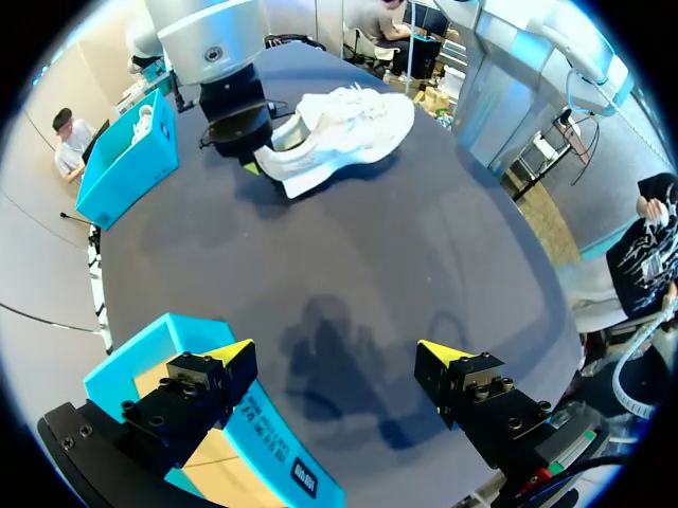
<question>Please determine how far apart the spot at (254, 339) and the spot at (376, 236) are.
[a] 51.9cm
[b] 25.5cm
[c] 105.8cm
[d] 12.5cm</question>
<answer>b</answer>
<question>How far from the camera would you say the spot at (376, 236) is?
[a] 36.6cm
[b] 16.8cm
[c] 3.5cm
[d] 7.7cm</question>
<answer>a</answer>
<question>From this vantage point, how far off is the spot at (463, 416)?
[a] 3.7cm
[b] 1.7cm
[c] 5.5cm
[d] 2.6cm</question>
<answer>c</answer>
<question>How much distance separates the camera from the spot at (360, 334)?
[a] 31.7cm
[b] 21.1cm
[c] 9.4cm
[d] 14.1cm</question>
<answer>a</answer>
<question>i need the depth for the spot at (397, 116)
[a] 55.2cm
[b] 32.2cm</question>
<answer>b</answer>
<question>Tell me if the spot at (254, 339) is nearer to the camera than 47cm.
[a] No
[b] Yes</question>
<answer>b</answer>
